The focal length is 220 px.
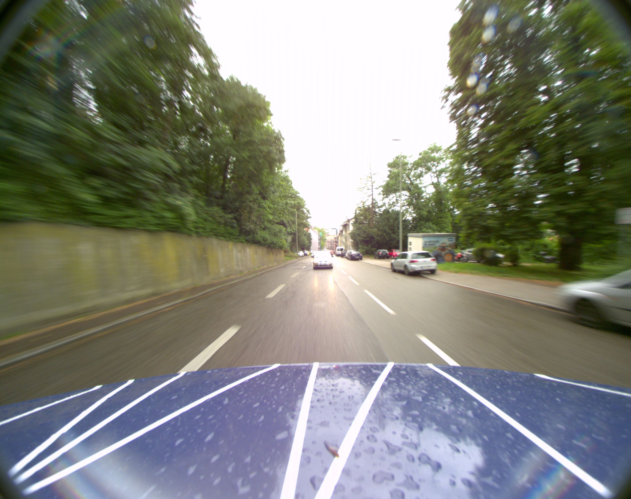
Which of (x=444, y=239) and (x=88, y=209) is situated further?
(x=444, y=239)

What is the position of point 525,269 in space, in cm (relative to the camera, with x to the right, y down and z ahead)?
(1628, 135, 1727)

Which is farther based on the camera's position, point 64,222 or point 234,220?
point 234,220

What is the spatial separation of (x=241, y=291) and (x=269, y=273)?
7.40m

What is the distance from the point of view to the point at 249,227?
16571mm

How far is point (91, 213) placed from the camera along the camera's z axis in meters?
5.86

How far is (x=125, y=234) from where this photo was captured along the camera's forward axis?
689 centimetres

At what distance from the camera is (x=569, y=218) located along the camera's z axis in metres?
12.5

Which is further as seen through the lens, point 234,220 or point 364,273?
point 364,273

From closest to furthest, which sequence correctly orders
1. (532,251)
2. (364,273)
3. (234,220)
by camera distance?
(234,220)
(364,273)
(532,251)

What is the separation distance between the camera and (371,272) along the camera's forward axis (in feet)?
55.9

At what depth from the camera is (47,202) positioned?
4965 mm

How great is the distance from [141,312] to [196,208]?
18.8 ft

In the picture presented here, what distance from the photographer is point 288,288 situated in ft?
33.3

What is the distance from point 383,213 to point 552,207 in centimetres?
3045

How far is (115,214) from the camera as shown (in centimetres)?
651

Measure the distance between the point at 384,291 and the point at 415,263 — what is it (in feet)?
16.8

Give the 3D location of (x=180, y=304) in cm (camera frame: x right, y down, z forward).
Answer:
(-457, 178, 746)

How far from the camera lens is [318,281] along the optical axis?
478 inches

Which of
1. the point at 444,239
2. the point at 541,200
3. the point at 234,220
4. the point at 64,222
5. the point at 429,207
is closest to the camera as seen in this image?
the point at 64,222

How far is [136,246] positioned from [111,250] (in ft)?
2.86

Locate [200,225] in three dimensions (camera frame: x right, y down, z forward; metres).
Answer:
(-5.73, -1.30, 10.94)

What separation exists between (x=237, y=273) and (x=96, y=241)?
9.60 m
